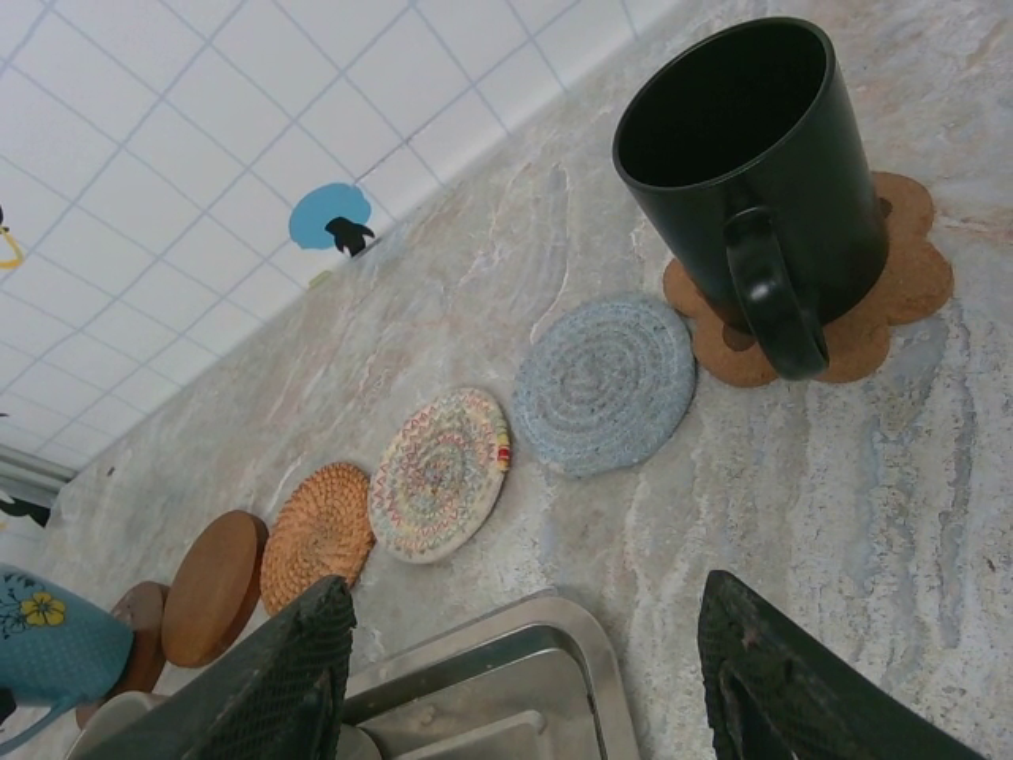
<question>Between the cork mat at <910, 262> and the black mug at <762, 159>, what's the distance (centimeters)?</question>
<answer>10.3 cm</answer>
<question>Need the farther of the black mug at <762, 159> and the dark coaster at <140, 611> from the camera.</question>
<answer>the dark coaster</answer>
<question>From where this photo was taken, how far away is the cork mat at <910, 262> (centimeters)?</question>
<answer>24.9 cm</answer>
